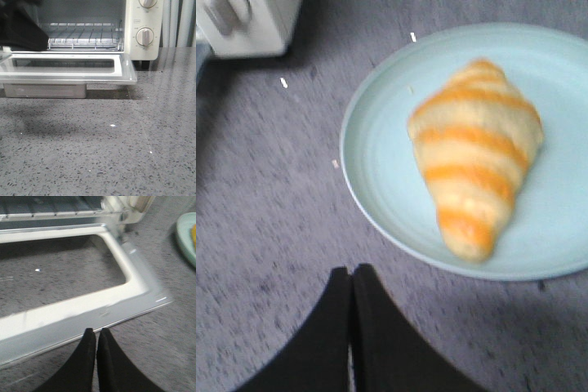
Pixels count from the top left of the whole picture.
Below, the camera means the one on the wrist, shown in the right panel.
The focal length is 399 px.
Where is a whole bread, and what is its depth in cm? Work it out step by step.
Position in the image: (476, 156)
Endpoints: (424, 179), (544, 138)
Size in pixels = sqrt((544 - 424)**2 + (179 - 138)**2) = 127 px
Physical size ~ 7.8 cm
Distance = focal length * physical size / size in pixels = 399 * 7.8 / 127 = 24.5 cm
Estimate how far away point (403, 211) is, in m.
0.267
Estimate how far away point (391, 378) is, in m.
0.064
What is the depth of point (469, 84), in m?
0.256
